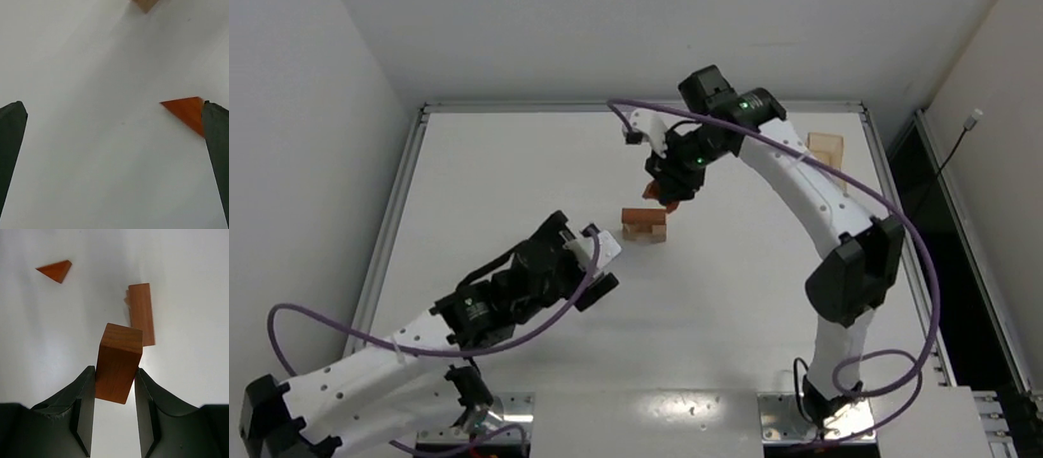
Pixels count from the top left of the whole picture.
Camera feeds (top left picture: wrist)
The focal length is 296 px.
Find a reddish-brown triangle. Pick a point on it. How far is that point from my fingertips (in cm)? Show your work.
Where the fingertips would meet: at (112, 108), depth ≈ 14.9 cm
Reddish-brown triangle: at (187, 114), depth ≈ 29.4 cm
Forward = object depth − fingertip depth = 29.4 − 14.9 = 14.5 cm
Right of the fingertips ≈ 6.8 cm
Down from the fingertips ≈ 2.4 cm
Total distance = √(forward² + right² + down²) = √(14.5² + 6.8² + 2.4²) = 16.2 cm
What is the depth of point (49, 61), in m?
0.414
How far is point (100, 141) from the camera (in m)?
0.358
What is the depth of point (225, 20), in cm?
32.4
